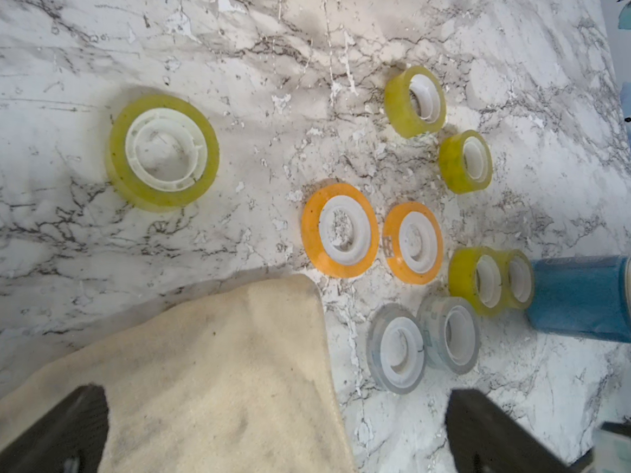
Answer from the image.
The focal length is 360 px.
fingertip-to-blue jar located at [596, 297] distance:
308 millimetres
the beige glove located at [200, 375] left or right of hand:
left
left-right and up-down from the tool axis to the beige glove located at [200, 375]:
34 millimetres to the left, 51 millimetres down
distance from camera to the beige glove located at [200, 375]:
163 millimetres
